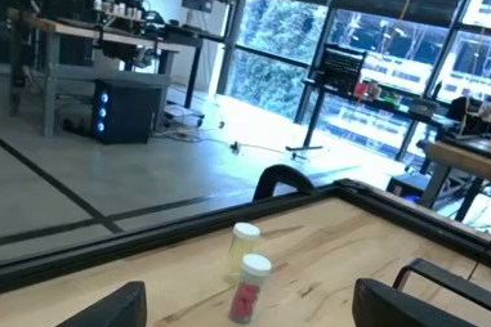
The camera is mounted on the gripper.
The left/right gap between the gripper fingers and the cap located at [257, 265] measures 29 millimeters right.
